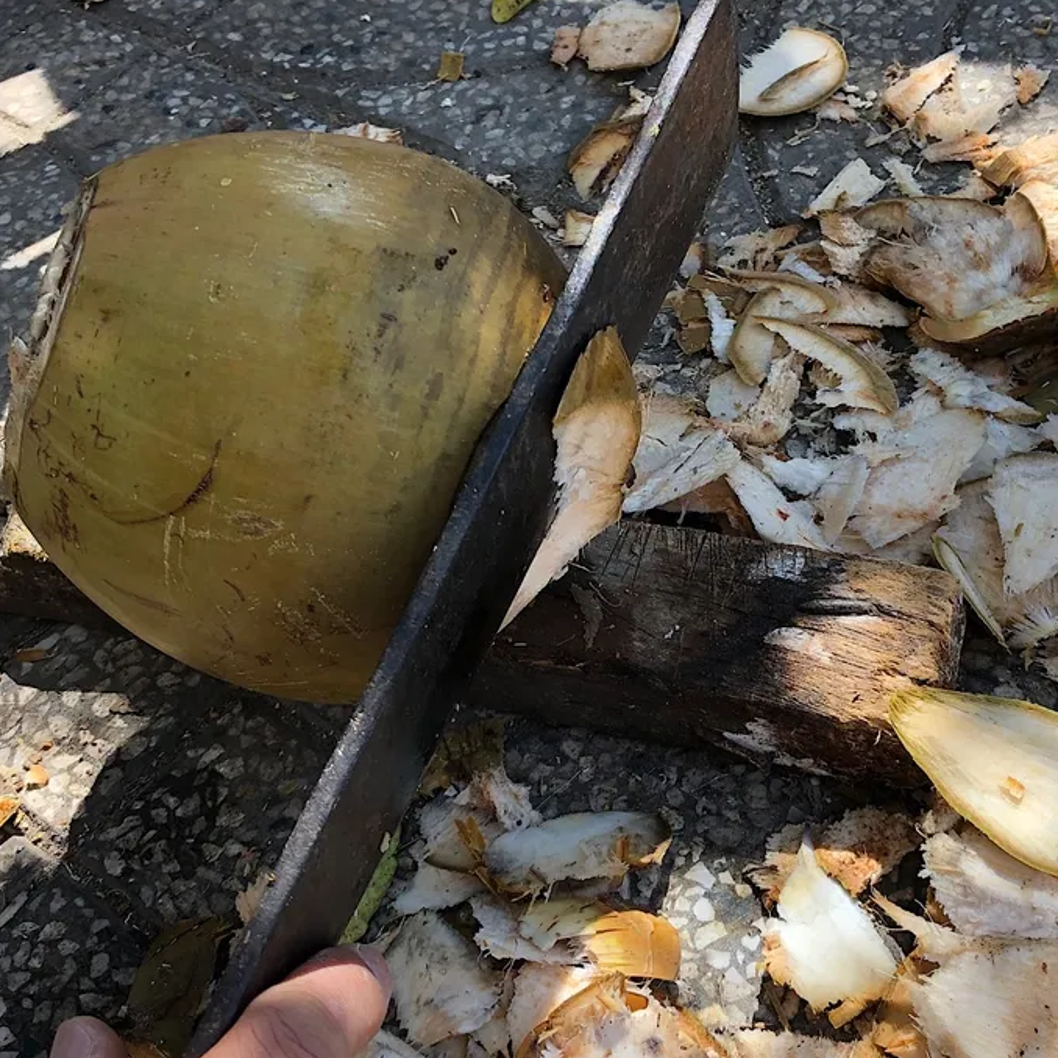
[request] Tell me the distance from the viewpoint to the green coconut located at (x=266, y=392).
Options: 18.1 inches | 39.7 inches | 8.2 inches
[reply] 18.1 inches
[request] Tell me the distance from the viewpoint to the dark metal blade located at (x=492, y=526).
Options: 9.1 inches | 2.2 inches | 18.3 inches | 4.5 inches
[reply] 18.3 inches
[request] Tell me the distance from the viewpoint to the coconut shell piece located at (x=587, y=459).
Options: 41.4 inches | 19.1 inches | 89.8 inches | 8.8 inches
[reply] 19.1 inches
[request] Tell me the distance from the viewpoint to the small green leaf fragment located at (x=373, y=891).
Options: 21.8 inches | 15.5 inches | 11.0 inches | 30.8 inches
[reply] 21.8 inches
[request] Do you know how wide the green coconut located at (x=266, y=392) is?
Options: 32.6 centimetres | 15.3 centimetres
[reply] 15.3 centimetres
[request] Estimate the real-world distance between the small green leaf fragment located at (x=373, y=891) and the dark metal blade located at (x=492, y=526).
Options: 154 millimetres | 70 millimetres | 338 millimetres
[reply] 154 millimetres
